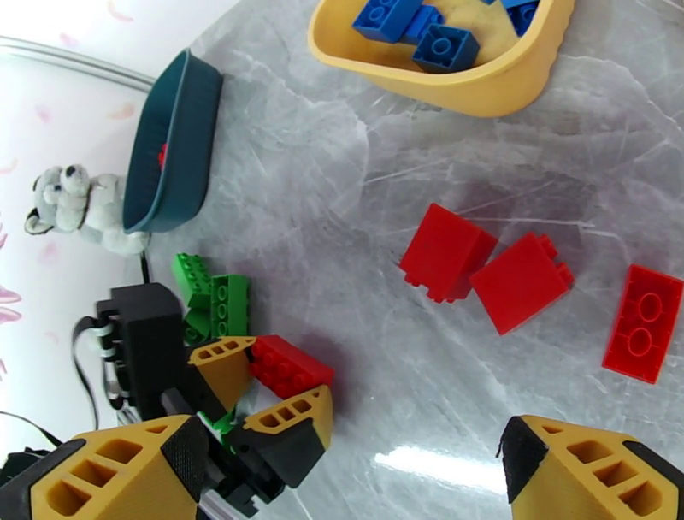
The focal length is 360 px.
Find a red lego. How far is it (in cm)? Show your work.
Position in the image: (450, 248)
Endpoints: (427, 287), (466, 219)
Size in the image = sqrt((466 - 427)^2 + (287 - 219)^2) = 78 px
Physical size ≈ 3.8 cm
Distance from the camera = focal length * physical size / size in the image = 360 * 3.8 / 78 = 17.5 cm
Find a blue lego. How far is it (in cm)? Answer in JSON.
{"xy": [383, 20], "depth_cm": 19.8}
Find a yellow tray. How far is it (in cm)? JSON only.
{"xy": [507, 78], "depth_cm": 13.7}
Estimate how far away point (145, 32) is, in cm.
48.3
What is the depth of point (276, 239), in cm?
29.9
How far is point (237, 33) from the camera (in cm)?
42.0
